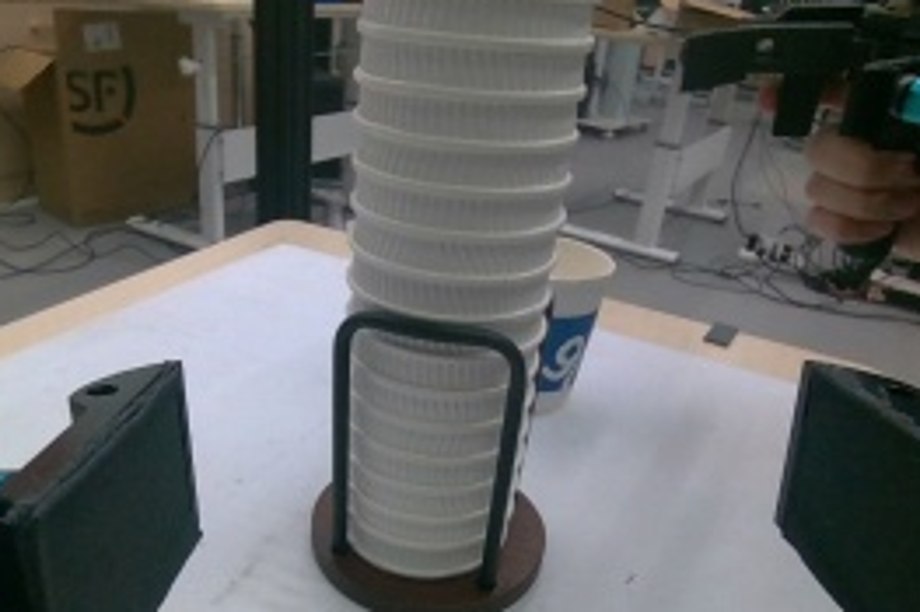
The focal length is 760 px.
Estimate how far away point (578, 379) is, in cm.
51.6
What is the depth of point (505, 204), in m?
0.245
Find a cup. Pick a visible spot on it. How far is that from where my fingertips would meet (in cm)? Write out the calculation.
Where the fingertips would meet: pixel (484, 445), depth ≈ 11.4 cm
Cup: pixel (582, 274), depth ≈ 42.9 cm
Forward = object depth - fingertip depth = 42.9 - 11.4 = 31.5 cm
Right of the fingertips ≈ 8.2 cm
Down from the fingertips ≈ -7.5 cm
Total distance = √(forward² + right² + down²) = √(31.5² + 8.2² + (-7.5)²) = 33.4 cm
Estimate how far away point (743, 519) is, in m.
0.397
